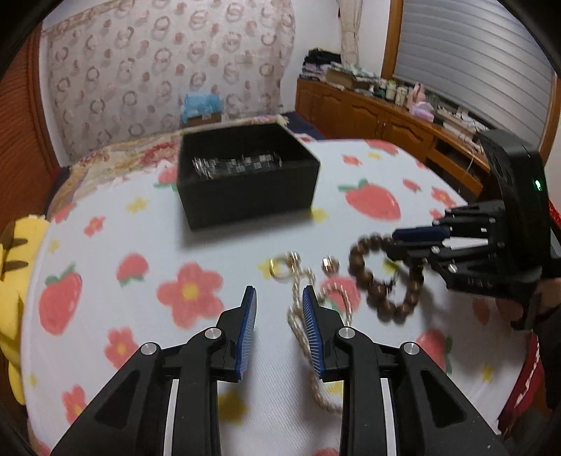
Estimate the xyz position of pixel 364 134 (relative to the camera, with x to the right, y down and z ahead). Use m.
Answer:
(0.626, -0.770, 1.383)

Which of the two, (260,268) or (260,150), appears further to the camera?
(260,150)

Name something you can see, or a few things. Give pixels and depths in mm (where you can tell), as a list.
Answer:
- gold ring (279, 268)
- brown wooden bead bracelet (382, 281)
- black open box (245, 175): 171 mm
- wooden cabinet (386, 119): 1168 mm
- yellow plush toy (18, 267)
- pearl necklace (296, 322)

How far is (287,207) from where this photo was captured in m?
0.21

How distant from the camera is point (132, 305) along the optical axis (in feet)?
0.46

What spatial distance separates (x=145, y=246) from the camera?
180mm

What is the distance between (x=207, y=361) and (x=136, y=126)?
2122 mm

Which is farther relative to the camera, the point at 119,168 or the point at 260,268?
the point at 119,168

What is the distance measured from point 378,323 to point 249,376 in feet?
0.34

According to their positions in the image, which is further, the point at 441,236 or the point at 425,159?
the point at 425,159

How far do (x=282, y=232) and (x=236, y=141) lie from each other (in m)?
0.15

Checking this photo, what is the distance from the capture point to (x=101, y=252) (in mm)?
169

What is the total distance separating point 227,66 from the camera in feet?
4.71

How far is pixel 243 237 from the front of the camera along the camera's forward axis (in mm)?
197

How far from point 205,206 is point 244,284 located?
2.98 inches

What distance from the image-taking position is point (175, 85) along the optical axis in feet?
4.45

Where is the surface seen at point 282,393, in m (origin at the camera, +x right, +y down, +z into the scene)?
(0.001, 0.098, 0.111)

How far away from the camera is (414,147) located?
1.06 meters
